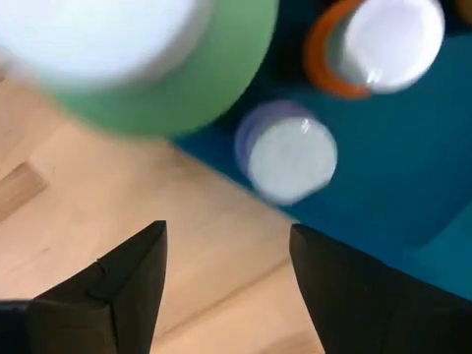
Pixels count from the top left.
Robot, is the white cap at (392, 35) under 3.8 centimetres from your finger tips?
no
